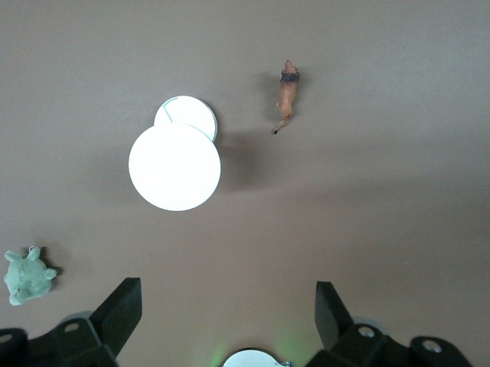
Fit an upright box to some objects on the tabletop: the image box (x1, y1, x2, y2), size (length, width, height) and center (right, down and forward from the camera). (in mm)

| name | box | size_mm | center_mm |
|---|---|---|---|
| brown toy animal | [273, 60, 300, 135] | [122, 31, 77] | [75, -153, 549] |

